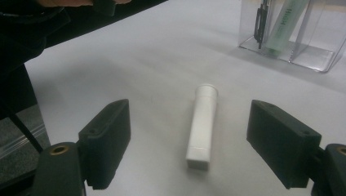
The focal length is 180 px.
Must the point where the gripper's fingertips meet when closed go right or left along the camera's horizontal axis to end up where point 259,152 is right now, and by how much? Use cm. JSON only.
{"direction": "right", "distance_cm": 3.5}

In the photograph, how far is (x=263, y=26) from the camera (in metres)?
0.241

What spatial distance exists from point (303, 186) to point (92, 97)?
0.812ft

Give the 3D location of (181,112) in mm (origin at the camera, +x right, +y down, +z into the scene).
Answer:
(10, 17, 207)

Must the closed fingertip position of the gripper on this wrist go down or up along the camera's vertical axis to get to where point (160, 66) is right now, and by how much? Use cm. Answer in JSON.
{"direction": "up", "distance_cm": 5.7}

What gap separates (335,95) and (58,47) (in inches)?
19.41

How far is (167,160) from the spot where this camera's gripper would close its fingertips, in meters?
0.075

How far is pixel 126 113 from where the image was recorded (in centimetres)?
9.4

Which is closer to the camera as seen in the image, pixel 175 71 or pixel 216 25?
pixel 175 71

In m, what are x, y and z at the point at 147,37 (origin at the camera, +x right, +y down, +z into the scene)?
(-0.053, -0.128, 0.372)

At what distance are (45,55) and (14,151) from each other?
115.6 cm

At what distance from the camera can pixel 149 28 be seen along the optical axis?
0.403 meters

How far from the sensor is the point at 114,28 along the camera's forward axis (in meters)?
0.433

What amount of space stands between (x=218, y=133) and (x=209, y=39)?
0.207m

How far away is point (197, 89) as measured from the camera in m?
0.199

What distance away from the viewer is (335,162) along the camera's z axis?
55 millimetres

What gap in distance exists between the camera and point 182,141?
0.178 meters

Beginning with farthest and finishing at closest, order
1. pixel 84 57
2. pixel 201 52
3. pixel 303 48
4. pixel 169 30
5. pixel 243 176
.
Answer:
pixel 169 30 > pixel 84 57 > pixel 201 52 > pixel 303 48 > pixel 243 176

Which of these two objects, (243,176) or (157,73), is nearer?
(243,176)

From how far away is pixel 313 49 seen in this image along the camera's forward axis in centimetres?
21.1

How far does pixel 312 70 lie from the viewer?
225mm

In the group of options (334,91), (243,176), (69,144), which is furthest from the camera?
(334,91)

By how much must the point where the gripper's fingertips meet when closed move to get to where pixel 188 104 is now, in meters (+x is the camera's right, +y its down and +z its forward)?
(0.011, 0.001, 0.102)

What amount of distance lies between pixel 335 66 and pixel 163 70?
0.227 metres

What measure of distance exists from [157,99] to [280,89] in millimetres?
148

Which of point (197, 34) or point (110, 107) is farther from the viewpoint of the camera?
point (197, 34)

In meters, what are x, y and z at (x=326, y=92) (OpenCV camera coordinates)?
(0.171, -0.006, 0.195)
